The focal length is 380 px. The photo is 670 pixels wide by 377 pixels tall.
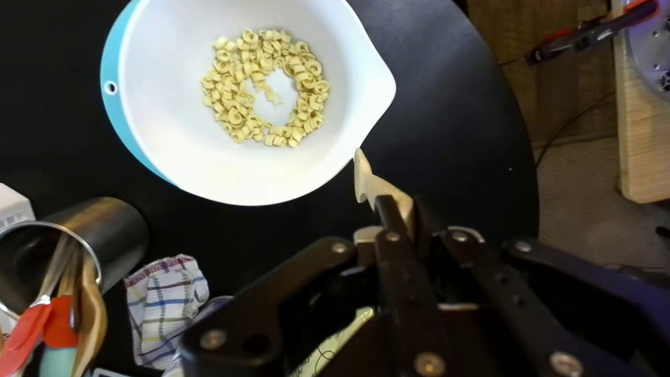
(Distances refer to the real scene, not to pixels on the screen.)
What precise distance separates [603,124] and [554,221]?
395 mm

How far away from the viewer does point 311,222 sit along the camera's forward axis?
2.120 feet

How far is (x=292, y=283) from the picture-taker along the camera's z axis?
104mm

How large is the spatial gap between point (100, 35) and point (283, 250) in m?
0.431

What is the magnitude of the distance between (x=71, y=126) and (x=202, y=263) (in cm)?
29.4

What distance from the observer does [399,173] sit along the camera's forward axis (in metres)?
0.635

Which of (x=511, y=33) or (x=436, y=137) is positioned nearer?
(x=436, y=137)

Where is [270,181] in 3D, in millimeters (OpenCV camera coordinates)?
(-91, -11, 526)

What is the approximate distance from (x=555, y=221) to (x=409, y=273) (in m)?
1.629

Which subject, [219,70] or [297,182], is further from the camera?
[219,70]

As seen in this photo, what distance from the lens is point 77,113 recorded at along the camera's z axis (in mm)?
594

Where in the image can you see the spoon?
(388, 191)

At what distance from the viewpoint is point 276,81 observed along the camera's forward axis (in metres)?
0.579

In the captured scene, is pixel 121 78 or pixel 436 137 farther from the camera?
pixel 436 137

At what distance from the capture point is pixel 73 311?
0.456 metres

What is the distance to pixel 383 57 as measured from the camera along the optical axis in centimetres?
59.5

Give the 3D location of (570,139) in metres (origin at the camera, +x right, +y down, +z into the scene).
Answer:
(0.859, -0.185, 1.420)

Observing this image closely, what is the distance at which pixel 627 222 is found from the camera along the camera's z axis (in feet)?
4.940
